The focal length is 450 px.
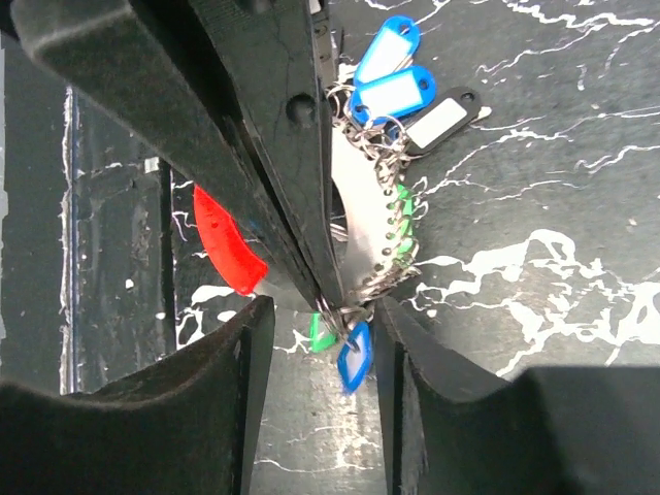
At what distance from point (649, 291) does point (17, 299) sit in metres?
0.361

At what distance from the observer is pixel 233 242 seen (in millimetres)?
187

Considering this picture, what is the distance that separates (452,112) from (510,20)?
5.9cm

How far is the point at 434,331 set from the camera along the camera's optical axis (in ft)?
0.726

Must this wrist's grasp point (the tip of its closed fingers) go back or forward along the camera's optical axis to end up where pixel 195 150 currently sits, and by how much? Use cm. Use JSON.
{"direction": "back", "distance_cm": 3.5}

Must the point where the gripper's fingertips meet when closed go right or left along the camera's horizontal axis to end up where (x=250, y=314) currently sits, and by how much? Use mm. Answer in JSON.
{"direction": "left", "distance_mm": 19}

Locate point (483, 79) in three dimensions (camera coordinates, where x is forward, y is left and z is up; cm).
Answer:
(23.1, -8.0, 8.8)

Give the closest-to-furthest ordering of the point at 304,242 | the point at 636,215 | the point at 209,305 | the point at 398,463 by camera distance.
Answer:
the point at 398,463 → the point at 304,242 → the point at 636,215 → the point at 209,305

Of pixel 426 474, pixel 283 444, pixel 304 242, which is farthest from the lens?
pixel 283 444

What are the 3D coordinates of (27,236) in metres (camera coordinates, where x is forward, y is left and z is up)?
(0.297, 0.198, 0.007)

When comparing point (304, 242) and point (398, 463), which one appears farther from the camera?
point (304, 242)

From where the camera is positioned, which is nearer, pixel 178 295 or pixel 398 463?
pixel 398 463

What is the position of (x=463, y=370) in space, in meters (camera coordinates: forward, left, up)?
(0.080, -0.024, -0.022)

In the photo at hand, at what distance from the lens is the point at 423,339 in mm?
100

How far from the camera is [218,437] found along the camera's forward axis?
0.079m

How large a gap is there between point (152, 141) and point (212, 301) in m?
0.159

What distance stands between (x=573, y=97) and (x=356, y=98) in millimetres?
109

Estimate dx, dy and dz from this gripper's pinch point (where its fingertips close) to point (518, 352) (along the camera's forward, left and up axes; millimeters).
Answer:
(60, -93, -31)

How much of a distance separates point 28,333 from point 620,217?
0.344 m

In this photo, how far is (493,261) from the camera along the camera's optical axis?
0.218m

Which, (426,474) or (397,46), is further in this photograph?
(397,46)

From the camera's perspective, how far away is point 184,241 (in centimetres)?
26.5

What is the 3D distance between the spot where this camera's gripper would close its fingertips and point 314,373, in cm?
9.8

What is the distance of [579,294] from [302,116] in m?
0.163

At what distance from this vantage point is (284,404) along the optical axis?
23.7 cm

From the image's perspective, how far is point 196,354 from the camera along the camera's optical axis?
0.307ft

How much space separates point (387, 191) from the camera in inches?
7.46
